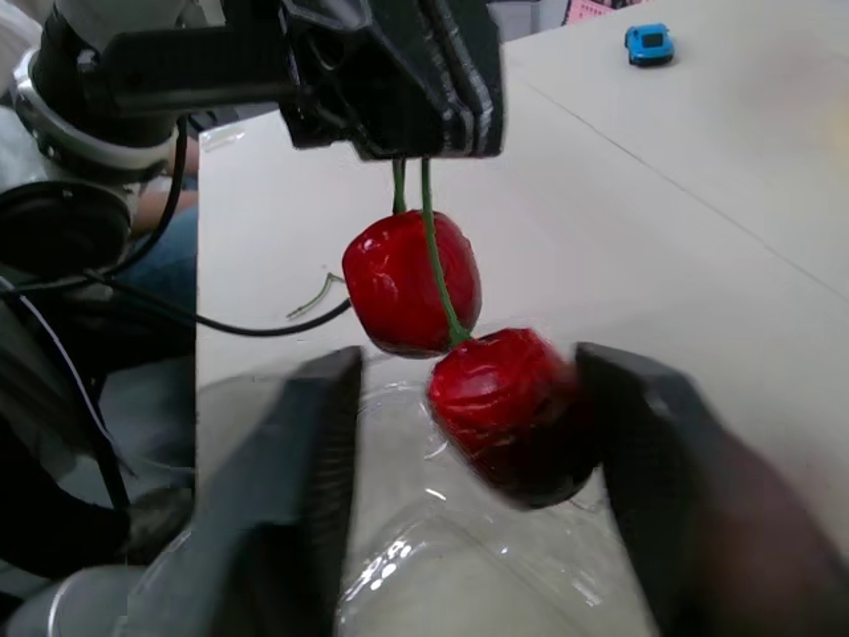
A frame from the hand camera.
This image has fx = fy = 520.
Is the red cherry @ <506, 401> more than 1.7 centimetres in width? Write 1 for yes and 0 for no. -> 1
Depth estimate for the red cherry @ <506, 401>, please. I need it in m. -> Around 0.08 metres.
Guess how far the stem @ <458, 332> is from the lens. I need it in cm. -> Around 9 centimetres.
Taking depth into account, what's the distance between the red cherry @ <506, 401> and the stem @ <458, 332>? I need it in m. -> Around 0.02 metres.
